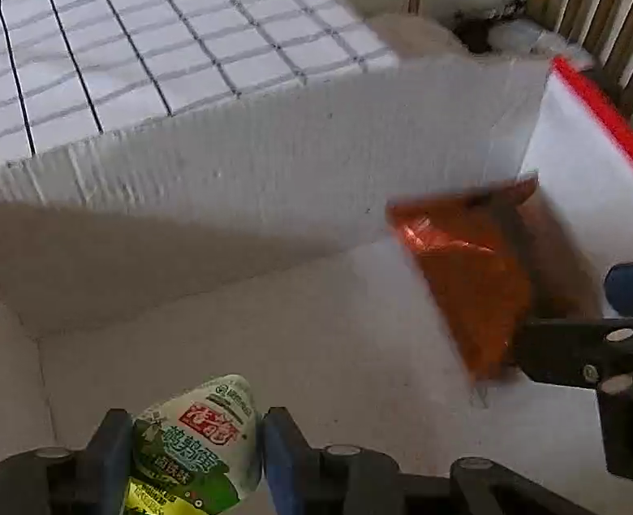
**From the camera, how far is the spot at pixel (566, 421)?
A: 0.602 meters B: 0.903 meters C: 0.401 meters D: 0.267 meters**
D

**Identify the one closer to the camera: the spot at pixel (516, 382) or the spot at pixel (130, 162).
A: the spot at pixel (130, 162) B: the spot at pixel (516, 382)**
A

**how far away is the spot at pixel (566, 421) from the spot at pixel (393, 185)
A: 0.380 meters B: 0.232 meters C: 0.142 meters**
C

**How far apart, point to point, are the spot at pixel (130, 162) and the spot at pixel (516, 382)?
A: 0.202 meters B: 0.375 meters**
A

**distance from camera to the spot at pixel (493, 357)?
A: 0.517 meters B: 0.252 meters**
B

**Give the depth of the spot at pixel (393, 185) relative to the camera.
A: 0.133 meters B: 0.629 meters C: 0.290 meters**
C

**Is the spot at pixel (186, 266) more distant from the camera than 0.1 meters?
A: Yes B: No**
A

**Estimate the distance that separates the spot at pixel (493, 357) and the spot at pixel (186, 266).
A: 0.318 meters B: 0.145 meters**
B

